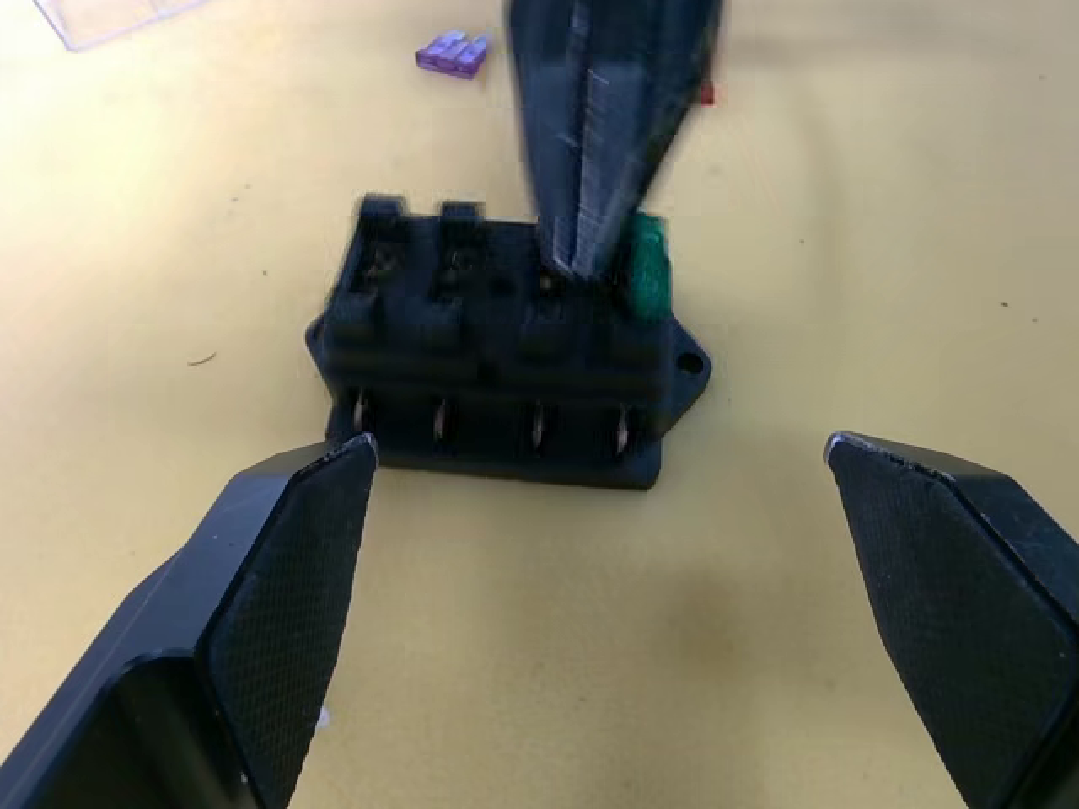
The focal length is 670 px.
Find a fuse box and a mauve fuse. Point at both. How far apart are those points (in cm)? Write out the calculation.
Fuse box: at (506, 363), depth ~ 11.4 cm
Mauve fuse: at (452, 56), depth ~ 19.5 cm
Gap in the image plane ~ 9.7 cm
Depth gap = 19.5 - 11.4 = 8.1 cm
Straight-line distance = sqrt(gap in the image plane**2 + depth gap**2) = sqrt(9.7**2 + 8.1**2) = 12.6 cm
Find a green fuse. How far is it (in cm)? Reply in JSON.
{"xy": [648, 275], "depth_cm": 11.2}
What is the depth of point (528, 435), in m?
0.12
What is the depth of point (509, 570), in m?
0.12
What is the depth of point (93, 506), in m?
0.14
